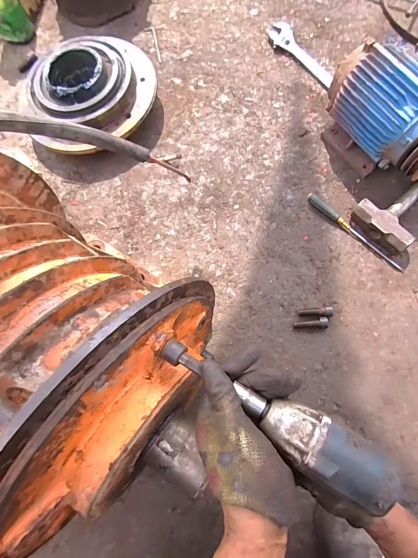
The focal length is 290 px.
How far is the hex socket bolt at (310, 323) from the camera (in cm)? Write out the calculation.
Edge pixels: (292, 324), (329, 323)
Real span parallel to the image plane ≈ 7.6 cm
Span in pixels = √((329 - 292)² + (324 - 323)²) = 37 px
Distance = focal length × real span / span in pixels = 290 × 7.6 / 37 = 59.6 cm
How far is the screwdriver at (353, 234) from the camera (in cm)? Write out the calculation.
Edge pixels: (308, 195), (400, 272)
Real span parallel to the image plane ≈ 27.4 cm
Span in pixels = √((400 - 308)² + (272 - 195)²) = 120 px
Distance = focal length × real span / span in pixels = 290 × 27.4 / 120 = 66.2 cm
